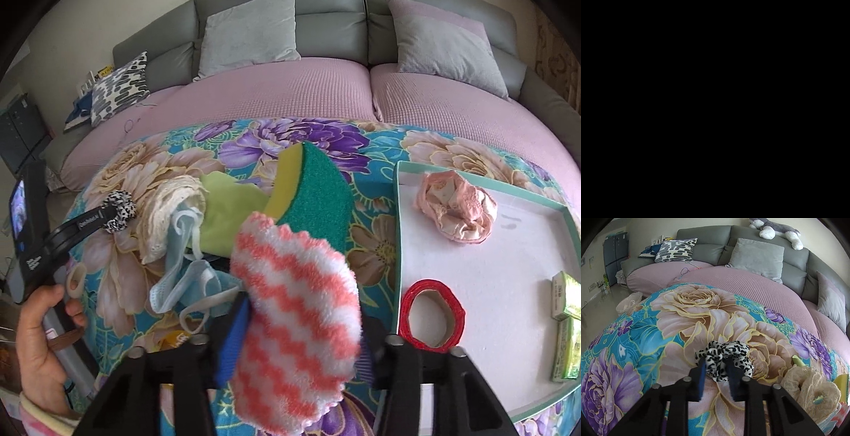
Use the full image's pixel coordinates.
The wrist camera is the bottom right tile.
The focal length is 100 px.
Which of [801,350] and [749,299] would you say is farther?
[749,299]

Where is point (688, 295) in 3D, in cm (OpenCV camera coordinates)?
(-7.0, -10.1, 25.6)

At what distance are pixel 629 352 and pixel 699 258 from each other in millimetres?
997

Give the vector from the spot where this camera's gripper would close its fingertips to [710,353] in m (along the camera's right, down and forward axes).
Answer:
(-0.004, -0.011, -0.010)

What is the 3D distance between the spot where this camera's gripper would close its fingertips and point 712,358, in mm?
16

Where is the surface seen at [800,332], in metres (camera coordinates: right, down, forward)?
(0.236, -0.002, 0.215)

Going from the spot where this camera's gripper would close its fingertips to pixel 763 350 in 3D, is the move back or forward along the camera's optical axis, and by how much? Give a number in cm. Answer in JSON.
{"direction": "forward", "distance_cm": 3.6}

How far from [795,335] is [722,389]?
0.223 metres

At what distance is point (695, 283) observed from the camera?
35.4 cm

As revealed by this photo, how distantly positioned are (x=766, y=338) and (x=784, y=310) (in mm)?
188

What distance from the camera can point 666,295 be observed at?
9.82 inches

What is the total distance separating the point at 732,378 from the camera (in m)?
0.082

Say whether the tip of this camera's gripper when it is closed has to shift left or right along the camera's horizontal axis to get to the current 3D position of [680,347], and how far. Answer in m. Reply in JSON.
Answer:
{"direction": "left", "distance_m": 0.052}

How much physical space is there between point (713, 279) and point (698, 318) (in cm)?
26.9

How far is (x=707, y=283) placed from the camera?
35.2 centimetres

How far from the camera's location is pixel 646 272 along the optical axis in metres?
0.569

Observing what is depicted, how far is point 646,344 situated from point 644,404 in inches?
4.78

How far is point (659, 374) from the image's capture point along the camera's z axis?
0.120m

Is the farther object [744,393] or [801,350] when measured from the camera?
[801,350]

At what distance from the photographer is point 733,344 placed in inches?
5.02

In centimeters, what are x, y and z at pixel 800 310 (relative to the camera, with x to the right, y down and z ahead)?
(35.6, -9.5, 31.5)

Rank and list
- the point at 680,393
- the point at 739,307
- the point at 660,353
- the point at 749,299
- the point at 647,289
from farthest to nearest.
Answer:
1. the point at 647,289
2. the point at 749,299
3. the point at 739,307
4. the point at 660,353
5. the point at 680,393

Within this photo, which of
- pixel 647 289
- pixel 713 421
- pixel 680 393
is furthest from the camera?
pixel 647 289

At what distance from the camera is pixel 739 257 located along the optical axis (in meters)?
0.549

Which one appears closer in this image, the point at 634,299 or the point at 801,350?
the point at 801,350

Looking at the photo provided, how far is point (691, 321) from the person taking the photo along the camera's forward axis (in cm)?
18.8

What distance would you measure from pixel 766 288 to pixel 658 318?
435 mm
